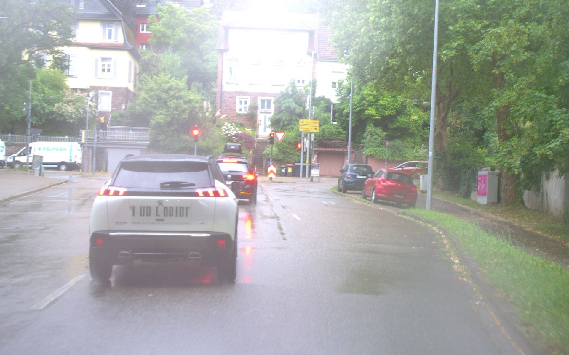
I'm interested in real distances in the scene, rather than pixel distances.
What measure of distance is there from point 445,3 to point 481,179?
19.5 meters

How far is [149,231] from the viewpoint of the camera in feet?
37.4

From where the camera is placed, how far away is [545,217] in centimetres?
3861

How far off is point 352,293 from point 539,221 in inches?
1098

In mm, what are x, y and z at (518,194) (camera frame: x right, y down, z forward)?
(9476, 836, 40776)

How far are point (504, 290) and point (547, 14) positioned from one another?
25.2m

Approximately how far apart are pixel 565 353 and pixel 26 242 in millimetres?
6277

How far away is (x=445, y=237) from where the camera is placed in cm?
2181

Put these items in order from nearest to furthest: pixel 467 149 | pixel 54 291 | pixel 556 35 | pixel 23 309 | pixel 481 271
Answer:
pixel 23 309, pixel 54 291, pixel 481 271, pixel 556 35, pixel 467 149

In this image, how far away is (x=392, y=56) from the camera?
123 feet

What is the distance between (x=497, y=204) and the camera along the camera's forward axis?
4356cm

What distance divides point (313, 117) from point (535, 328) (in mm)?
64610

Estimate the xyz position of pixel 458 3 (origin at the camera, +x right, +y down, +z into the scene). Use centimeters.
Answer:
(596, -575, 3435)

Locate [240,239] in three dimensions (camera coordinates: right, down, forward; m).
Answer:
(-0.48, 0.74, 11.56)

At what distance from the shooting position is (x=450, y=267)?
15.0 meters

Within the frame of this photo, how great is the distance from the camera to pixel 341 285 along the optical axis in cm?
1230

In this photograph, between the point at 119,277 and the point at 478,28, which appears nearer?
the point at 119,277

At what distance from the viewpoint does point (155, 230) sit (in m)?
11.4

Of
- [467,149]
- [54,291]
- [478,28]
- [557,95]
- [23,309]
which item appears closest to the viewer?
[23,309]

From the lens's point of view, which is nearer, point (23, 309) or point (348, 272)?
point (23, 309)

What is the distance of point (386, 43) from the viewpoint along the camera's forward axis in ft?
125

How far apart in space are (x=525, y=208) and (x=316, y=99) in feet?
132
